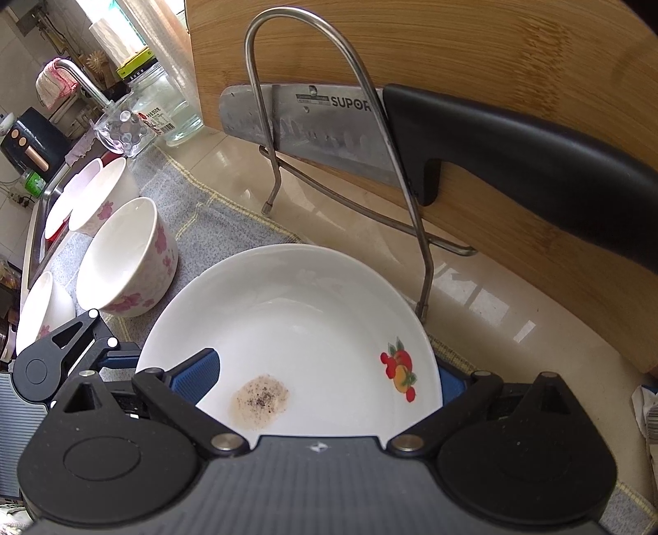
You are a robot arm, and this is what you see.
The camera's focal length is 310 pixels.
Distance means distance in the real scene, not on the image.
- Next, the distance between the spot at pixel (214,210) and the spot at pixel (409,288).
- 18.1 cm
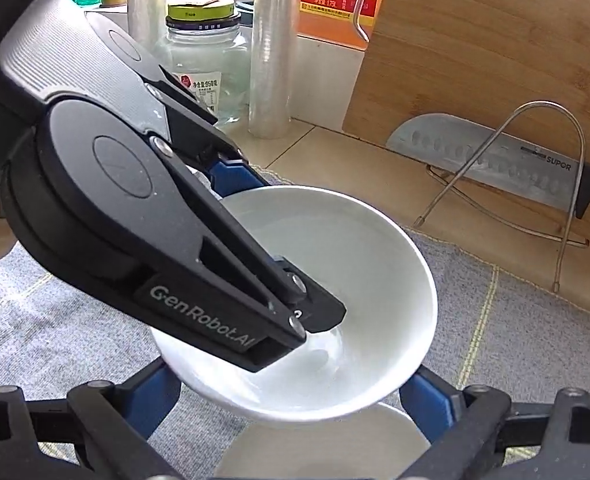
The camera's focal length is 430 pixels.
- Next, the distance between the spot at pixel (213,30) and the spot at pixel (205,243).
- 37.1 cm
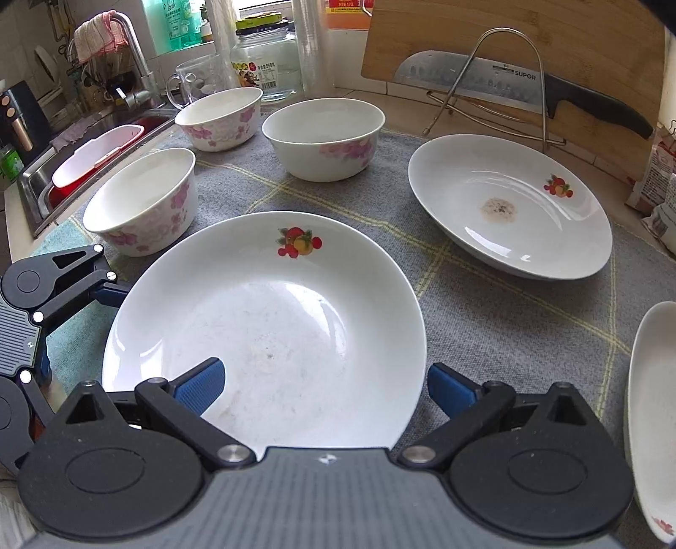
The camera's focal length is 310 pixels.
- Next, the distance between the spot at pixel (94,192) and the spot at pixel (137,395).
- 42.5 cm
